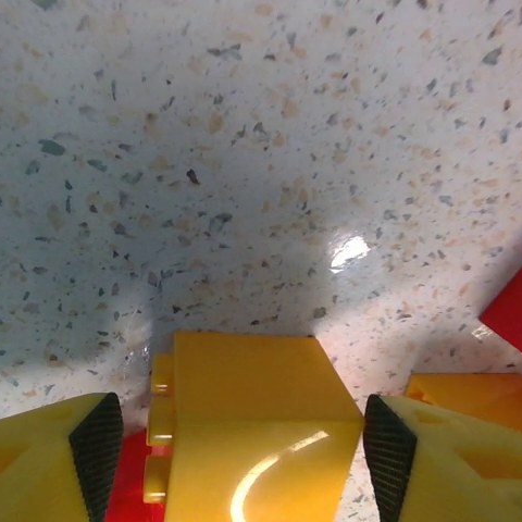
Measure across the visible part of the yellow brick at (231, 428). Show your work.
Real span: about 4.3 cm
Edge pixels: (148, 424), (360, 435)
Span in pixels = sqrt((360 - 148)^2 + (435 - 424)^2) = 212 px
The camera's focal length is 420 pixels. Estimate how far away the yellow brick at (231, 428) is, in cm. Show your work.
Distance = focal length * real span / span in pixels = 420 * 4.3 / 212 = 8.5 cm
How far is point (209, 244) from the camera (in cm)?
9.9
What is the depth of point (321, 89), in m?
0.090
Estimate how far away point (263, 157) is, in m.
0.094
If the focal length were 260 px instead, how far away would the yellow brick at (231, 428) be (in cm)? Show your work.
Distance = focal length * real span / span in pixels = 260 * 4.3 / 212 = 5.3 cm
